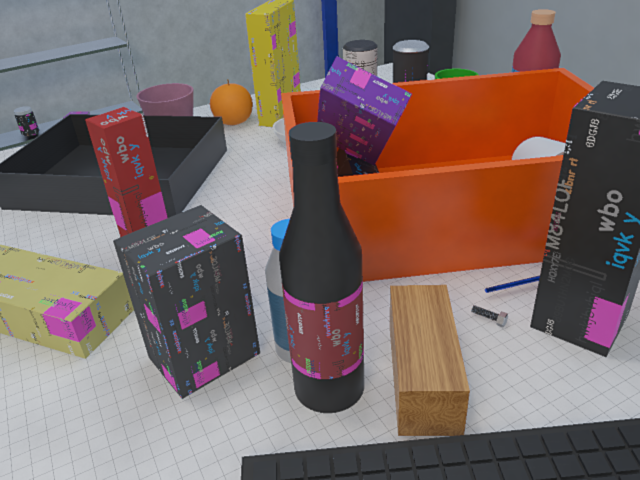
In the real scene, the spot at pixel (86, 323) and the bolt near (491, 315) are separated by 0.373 m, point to point.
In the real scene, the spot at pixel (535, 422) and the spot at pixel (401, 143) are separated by 0.448 m, point to point.
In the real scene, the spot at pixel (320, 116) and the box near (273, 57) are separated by 0.284 m, point to point.
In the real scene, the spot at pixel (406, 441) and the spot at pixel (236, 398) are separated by 0.148 m, point to point.
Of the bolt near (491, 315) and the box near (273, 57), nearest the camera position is the bolt.
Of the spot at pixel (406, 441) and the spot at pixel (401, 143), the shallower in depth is the spot at pixel (406, 441).
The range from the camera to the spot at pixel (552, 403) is 0.462 m.
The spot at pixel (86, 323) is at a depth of 0.526 m.
